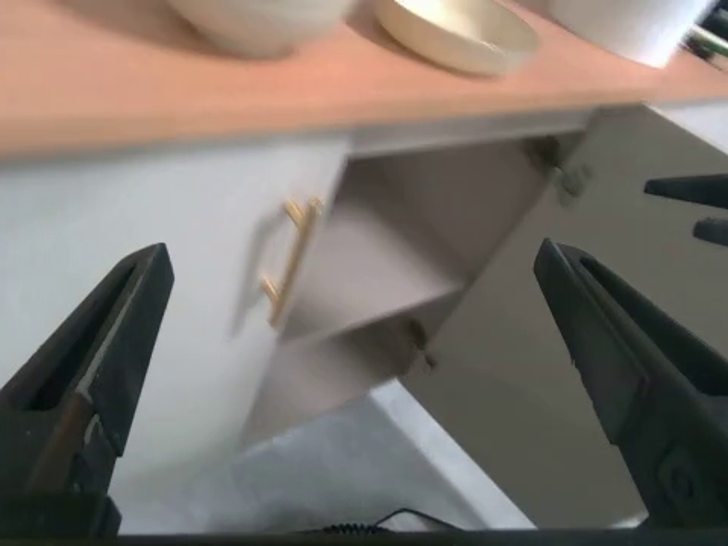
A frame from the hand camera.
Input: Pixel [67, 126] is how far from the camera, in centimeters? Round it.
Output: Approx. 18 centimeters
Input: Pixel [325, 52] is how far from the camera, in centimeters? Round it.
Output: Approx. 31 centimeters
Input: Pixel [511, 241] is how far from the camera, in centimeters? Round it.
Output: Approx. 71 centimeters
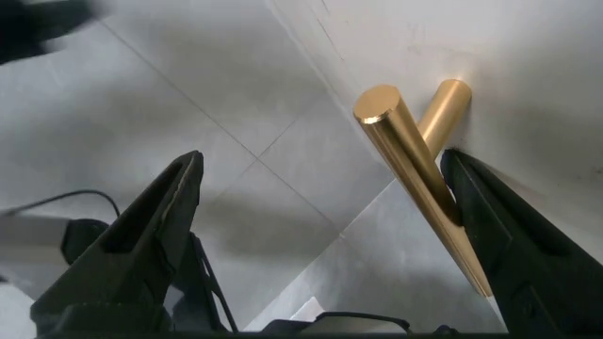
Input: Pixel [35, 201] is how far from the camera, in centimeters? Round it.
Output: Approx. 52 centimeters
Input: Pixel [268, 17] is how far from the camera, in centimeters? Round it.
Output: Approx. 50 centimeters
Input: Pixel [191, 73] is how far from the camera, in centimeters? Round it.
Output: Approx. 50 centimeters
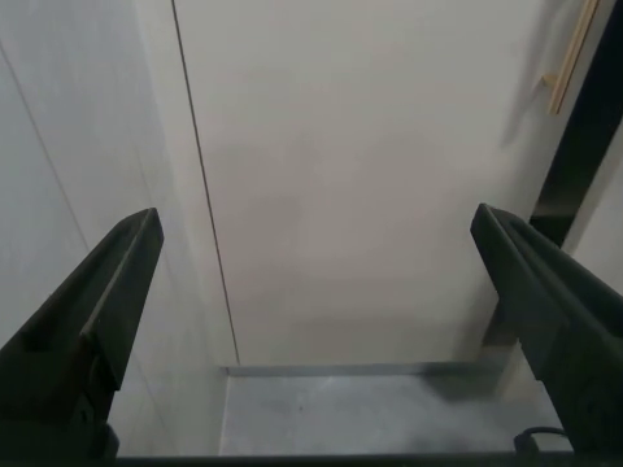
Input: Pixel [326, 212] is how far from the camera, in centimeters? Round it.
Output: Approx. 50 centimeters
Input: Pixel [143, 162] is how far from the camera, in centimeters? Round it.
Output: Approx. 36 centimeters
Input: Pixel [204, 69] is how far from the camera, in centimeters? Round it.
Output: Approx. 38 centimeters
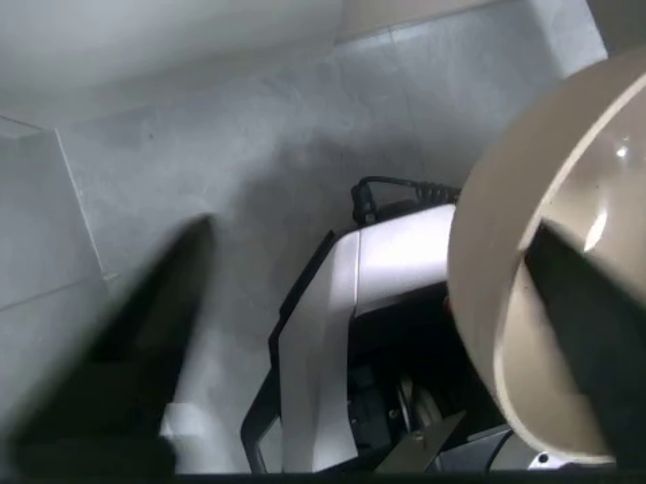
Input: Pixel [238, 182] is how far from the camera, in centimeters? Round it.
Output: Approx. 70 centimeters
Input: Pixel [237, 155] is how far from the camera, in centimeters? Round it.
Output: Approx. 70 centimeters
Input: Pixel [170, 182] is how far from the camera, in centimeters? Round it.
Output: Approx. 70 centimeters
